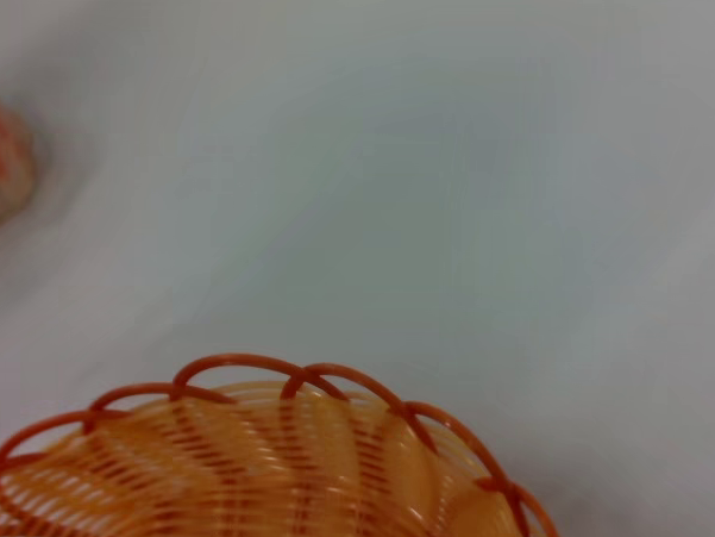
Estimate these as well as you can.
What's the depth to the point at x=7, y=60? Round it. 37 centimetres
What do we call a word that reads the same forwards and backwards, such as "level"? A word that reads the same in both directions is called a palindrome.
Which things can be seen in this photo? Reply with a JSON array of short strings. ["woven basket with a looped rim", "pale grey-white surface", "blurry beige and reddish rounded object at the left edge"]
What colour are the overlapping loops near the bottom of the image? Reddish orange
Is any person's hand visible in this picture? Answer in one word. No
